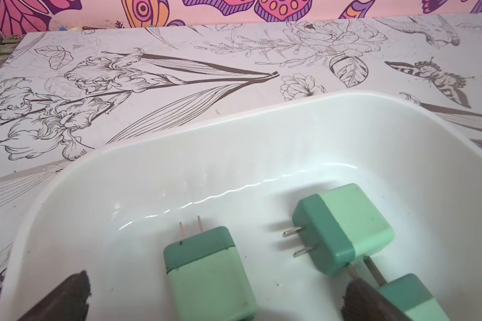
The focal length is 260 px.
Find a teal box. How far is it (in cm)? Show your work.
Location: (210, 285)
Edge pixels: (172, 297), (244, 271)
Size in the image = √((244 - 172)² + (297 - 271)²) = 77 px
Physical size ≈ 4.0 cm
Depth = focal length · physical size / size in the image = 260 · 4.0 / 77 = 13.5 cm
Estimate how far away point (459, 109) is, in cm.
27.7
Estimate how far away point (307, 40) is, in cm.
36.6
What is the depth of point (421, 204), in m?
0.179
